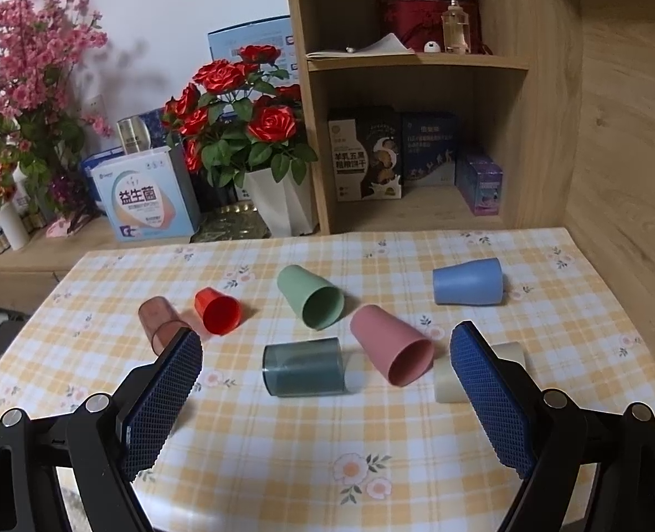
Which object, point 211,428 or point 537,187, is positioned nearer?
point 211,428

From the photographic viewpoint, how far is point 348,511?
286 millimetres

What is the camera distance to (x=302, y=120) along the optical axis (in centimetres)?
61.2

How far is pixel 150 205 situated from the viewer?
2.640 ft

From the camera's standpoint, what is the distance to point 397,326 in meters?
0.409

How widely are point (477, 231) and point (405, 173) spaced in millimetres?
312

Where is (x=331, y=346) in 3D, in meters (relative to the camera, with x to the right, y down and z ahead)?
(0.004, 0.093, 0.393)

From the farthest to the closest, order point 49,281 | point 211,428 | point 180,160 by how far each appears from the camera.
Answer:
point 49,281 → point 180,160 → point 211,428

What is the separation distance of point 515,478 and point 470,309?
278mm

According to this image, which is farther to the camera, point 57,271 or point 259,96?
point 57,271

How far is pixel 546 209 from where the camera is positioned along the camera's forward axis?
63.2 centimetres

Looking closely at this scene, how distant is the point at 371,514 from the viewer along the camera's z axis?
280 millimetres

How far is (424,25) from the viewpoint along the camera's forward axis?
595 millimetres

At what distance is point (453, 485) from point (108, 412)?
352 mm

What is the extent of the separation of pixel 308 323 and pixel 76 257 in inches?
32.95

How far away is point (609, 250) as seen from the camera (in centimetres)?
47.0

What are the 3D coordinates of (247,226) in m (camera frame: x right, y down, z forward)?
(-0.204, -0.098, 0.853)

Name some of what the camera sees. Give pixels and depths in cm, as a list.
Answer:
- pink cup [393,345]: 38.4 cm
- teal cup [304,366]: 38.3 cm
